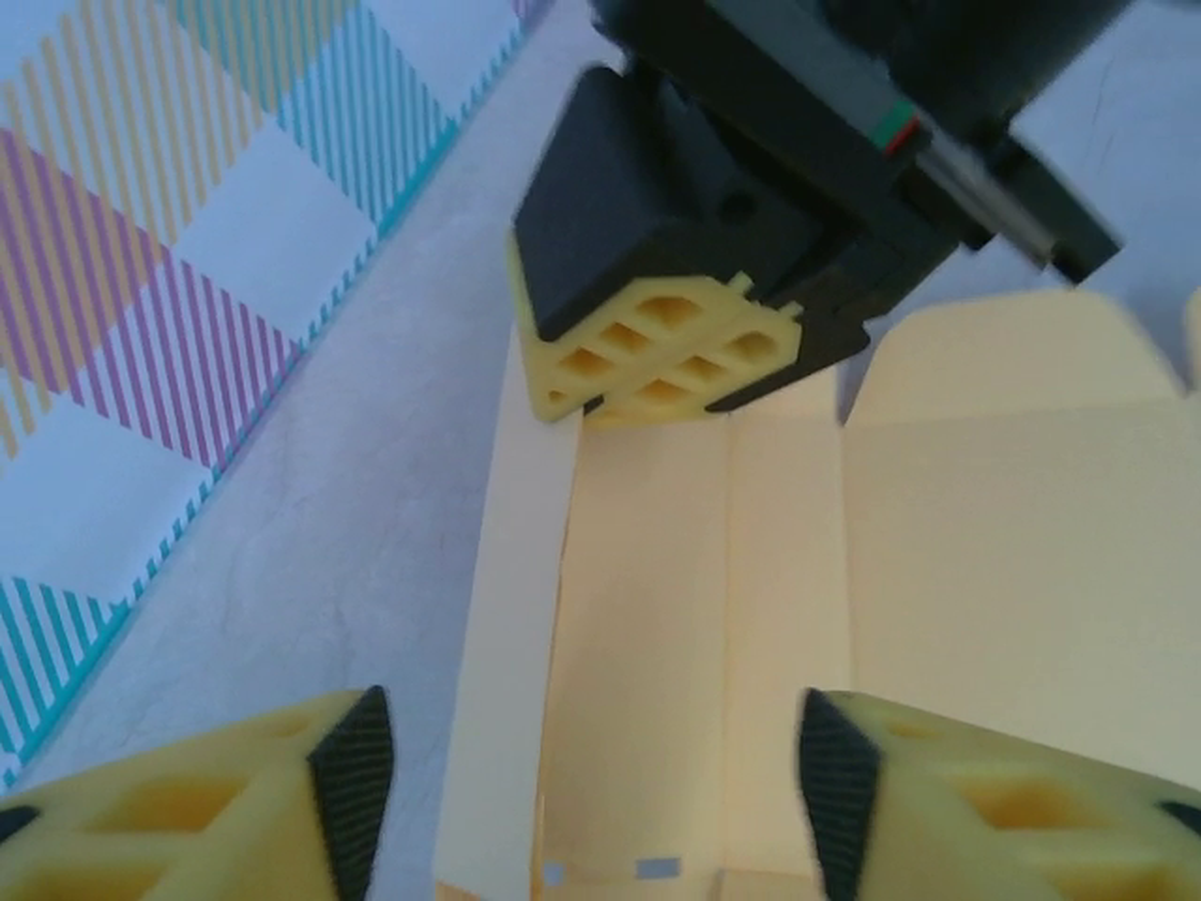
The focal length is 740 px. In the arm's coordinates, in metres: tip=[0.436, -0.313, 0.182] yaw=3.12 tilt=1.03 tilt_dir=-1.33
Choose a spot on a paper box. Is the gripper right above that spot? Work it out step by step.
Paper box: at (972, 552)
Going straight down, the gripper lands at: (807, 812)
Offset right in the picture ≈ 0.063 m
Offset up in the picture ≈ 0.072 m
Picture right, in the arm's axes = (cos(yaw), sin(yaw)) = (cos(3.12), sin(3.12)) = (-1.000, 0.022)
Picture up, in the arm's axes = (-sin(yaw), cos(yaw)) = (-0.022, -1.000)
Move = offset right · picture right + offset up · picture up = 0.063 · (-1.000, 0.022) + 0.072 · (-0.022, -1.000) = (-0.065, -0.071) m
Target = tip + move = (0.436, -0.313) + (-0.065, -0.071) = (0.371, -0.384) m
Length of the move = √((-0.065)² + (-0.071)²) = 0.096 m
Lined up (within 0.02 m)? 0.096 ≥ 0.02, so no
